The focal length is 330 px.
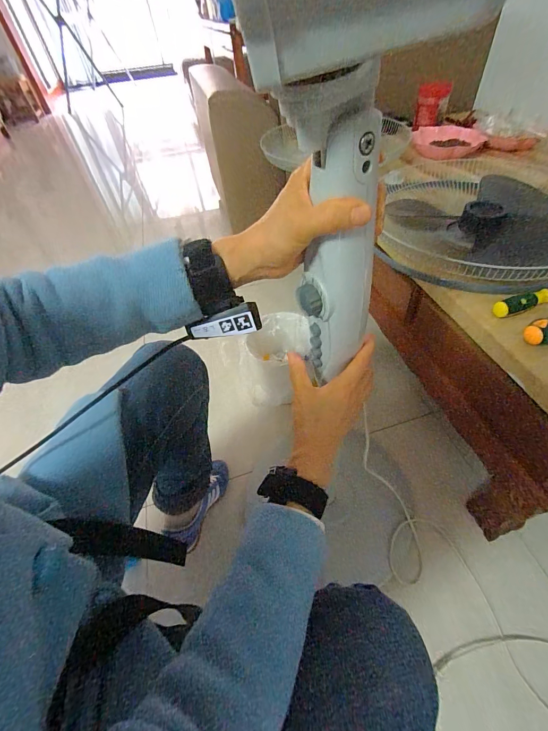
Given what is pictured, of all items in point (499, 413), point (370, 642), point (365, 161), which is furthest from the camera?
point (499, 413)

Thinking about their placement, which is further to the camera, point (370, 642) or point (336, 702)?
point (370, 642)

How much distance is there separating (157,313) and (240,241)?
96mm

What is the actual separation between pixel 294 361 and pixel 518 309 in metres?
0.39

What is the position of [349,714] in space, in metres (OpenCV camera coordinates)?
(0.056, 0.255, 0.241)

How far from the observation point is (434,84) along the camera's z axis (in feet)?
3.23

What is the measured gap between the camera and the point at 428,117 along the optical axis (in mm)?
1079

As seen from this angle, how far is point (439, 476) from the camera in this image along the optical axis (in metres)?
0.81

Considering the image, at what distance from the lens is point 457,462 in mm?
810

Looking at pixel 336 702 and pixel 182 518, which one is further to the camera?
pixel 182 518

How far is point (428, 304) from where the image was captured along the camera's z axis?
26.05 inches

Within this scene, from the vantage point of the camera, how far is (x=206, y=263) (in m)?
0.28

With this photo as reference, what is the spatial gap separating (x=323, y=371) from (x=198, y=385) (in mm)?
223

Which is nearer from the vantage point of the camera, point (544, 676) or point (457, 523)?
point (544, 676)

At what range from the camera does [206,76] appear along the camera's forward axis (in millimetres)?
1408

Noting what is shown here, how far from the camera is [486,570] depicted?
666 millimetres

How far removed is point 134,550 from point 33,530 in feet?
0.64

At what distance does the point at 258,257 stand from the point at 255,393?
64.0 cm

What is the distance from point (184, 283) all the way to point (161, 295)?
0.074 feet

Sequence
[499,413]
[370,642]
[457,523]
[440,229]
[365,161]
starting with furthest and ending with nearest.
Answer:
[457,523], [440,229], [499,413], [370,642], [365,161]

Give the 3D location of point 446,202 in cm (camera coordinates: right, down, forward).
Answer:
(42.5, -40.2, 77.4)

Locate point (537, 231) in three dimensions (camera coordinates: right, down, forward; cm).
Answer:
(47.5, -24.1, 55.9)

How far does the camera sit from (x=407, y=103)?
1061mm
